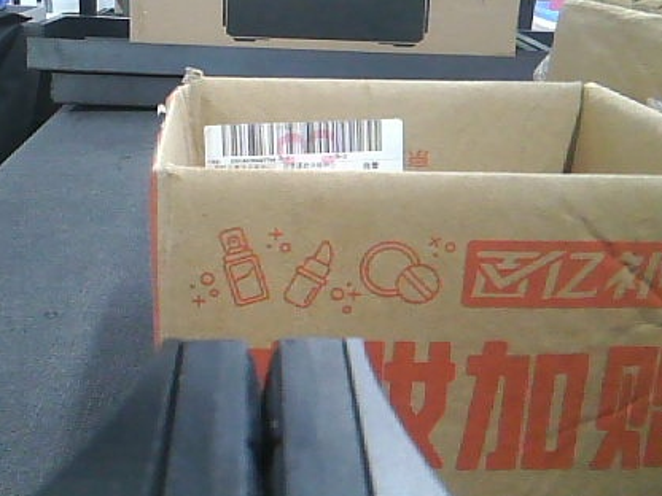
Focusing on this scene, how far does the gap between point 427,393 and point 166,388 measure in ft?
0.658

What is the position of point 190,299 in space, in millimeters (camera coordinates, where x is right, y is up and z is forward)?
(-46, -17, 257)

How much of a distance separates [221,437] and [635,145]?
1.044 feet

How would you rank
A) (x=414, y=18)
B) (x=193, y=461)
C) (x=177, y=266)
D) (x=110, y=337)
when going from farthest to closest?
(x=414, y=18) > (x=110, y=337) > (x=177, y=266) > (x=193, y=461)

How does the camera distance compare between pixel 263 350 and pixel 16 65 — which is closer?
pixel 263 350

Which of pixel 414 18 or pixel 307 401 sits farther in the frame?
pixel 414 18

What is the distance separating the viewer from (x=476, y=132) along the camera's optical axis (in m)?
0.398

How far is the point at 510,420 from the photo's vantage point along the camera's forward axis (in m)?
0.289

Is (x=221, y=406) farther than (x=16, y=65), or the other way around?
(x=16, y=65)

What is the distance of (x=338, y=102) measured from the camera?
1.256ft

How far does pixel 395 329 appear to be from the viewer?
26.9cm

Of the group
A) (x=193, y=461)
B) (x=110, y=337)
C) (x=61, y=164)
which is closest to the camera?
(x=193, y=461)

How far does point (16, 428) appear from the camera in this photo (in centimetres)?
37.1

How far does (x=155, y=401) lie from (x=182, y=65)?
0.864 m

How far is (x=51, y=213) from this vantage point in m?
0.620

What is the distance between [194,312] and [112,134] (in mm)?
632

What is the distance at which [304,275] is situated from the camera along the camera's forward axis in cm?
25.7

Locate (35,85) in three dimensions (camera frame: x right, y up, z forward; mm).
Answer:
(-392, 216, 997)

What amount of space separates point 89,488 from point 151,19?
2.914 feet

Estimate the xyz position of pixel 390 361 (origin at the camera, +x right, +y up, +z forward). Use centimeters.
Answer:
(2.0, -3.8, 27.4)

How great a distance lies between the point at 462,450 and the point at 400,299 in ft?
0.213

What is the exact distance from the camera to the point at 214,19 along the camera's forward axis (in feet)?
2.938

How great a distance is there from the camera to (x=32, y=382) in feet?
1.334
